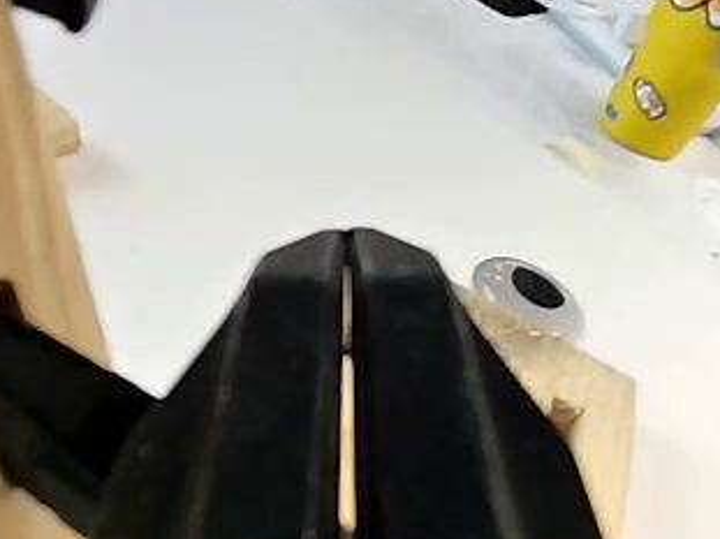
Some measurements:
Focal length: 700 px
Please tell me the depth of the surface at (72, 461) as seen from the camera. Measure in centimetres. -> 7.6 cm.
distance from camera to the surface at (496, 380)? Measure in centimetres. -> 7.0 cm.
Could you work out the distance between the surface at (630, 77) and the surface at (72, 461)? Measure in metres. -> 0.456 m.
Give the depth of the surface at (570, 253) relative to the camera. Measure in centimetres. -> 34.8 cm.
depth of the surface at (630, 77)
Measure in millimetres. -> 457 mm.
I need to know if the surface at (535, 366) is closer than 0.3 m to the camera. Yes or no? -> Yes.
